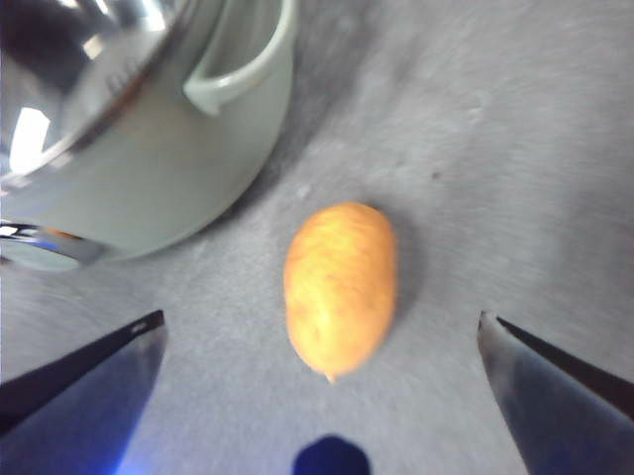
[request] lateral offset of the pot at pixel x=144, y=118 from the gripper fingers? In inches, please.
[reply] Roughly 2.9 inches to the left for the pot at pixel x=144, y=118.
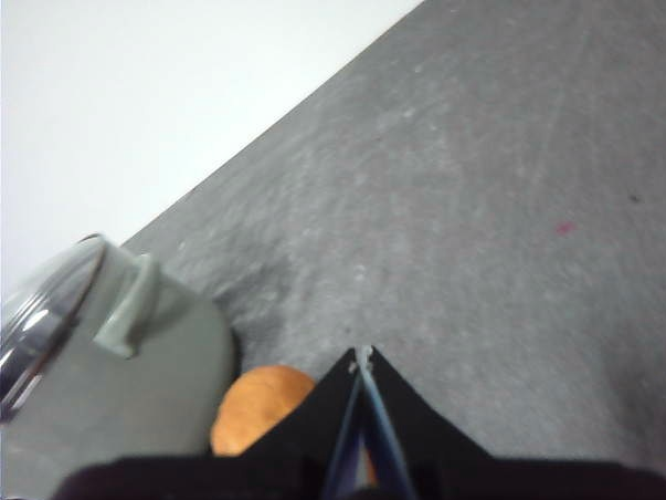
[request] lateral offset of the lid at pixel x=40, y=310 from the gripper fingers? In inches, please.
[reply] Roughly 10.9 inches to the left for the lid at pixel x=40, y=310.
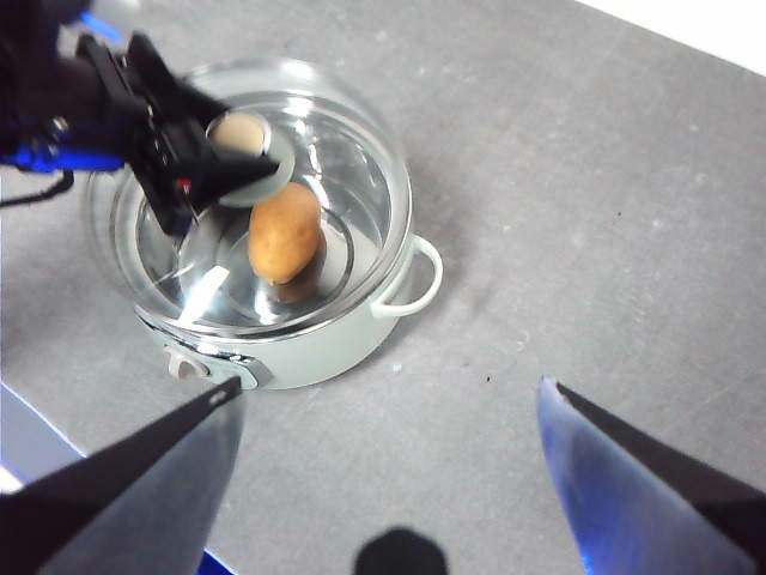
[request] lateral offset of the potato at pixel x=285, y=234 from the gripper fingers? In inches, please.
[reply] Roughly 3.5 inches to the left for the potato at pixel x=285, y=234.
